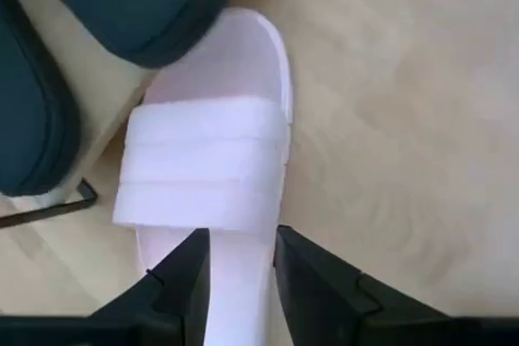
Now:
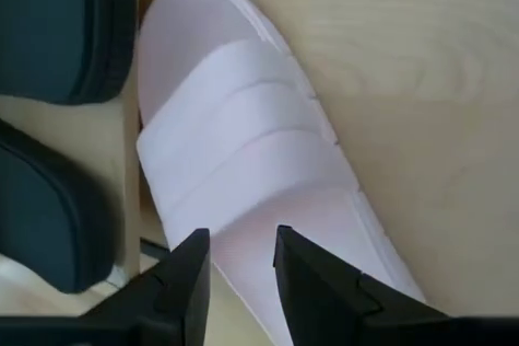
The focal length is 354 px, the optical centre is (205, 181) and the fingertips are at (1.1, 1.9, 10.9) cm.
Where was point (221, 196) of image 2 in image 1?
[187, 205]
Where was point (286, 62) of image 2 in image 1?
[285, 133]
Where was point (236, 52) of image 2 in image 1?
[258, 107]
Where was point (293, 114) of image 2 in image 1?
[270, 176]
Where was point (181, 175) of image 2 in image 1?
[164, 168]
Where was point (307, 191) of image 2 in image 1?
[245, 234]
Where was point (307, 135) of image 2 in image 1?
[270, 196]
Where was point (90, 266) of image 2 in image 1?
[36, 183]
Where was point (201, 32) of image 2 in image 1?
[239, 69]
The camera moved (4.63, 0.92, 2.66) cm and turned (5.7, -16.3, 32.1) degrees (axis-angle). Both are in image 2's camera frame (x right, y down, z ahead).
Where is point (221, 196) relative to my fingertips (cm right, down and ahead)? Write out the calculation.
Same point in image 1: (187, 205)
Lens distortion: small
Corrected for the turn = (187, 205) rotated by (-5.7, 16.3, -32.1) degrees = (311, 218)
Disparity in x = 311 - 221 = 90 px
Pixels from centre = 311 - 205 = 106 px
Depth = (focal length * move right - pixels from centre * move ahead) / disparity = (354 * 4.63 - 106 * 2.66) / 90 = (1639.02 - 281.96) / 90 = 1357.06 / 90 = 15.1 cm
Right of the camera = (x - centre x) * depth / focal length = (221 - 205) * 15.1 / 354 = 0.7 cm
Down from the camera = (y - centre y) * depth / focal length = (196 - 181) * 15.1 / 354 = 0.6 cm
From the fingertips = (right, down, depth) - fingertips = (0.7, 0.6, 15.1) - (1.1, 1.9, 10.9) = (-0.4, -1.3, 4.2) cm
Between the fingers? no
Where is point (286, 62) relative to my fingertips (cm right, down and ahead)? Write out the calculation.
Same point in image 1: (285, 133)
Lens distortion: small
Corrected for the turn = (285, 133) rotated by (-5.7, 16.3, -32.1) degrees = (360, 97)
Disparity in x = 360 - 286 = 74 px
Pixels from centre = 360 - 205 = 155 px
Depth = (focal length * move right - pixels from centre * move ahead) / disparity = (354 * 4.63 - 155 * 2.66) / 74 = (1639.02 - 412.3) / 74 = 1226.72 / 74 = 16.6 cm
Right of the camera = (x - centre x) * depth / focal length = (286 - 205) * 16.6 / 354 = 3.8 cm
Down from the camera = (y - centre y) * depth / focal length = (62 - 181) * 16.6 / 354 = -5.6 cm
From the fingertips = (right, down, depth) - fingertips = (3.8, -5.6, 16.6) - (1.1, 1.9, 10.9) = (2.7, -7.5, 5.7) cm
Between the fingers? no
